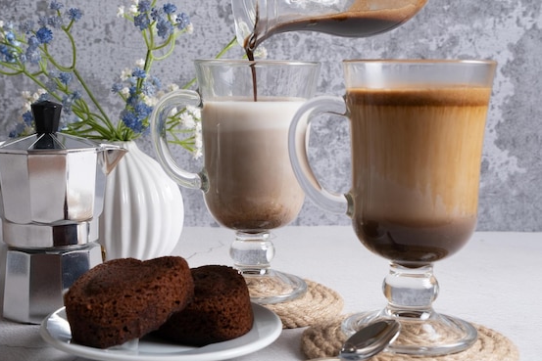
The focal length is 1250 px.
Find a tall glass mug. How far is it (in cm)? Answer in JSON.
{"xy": [410, 181], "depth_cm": 64.5}
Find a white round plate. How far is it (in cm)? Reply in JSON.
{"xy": [163, 348], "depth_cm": 63.8}
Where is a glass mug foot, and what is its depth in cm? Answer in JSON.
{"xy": [419, 332], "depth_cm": 65.7}
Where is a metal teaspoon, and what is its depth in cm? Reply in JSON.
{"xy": [347, 355], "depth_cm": 62.7}
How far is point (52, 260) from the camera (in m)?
0.72
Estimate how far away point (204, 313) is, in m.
0.63
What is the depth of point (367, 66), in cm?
64.6
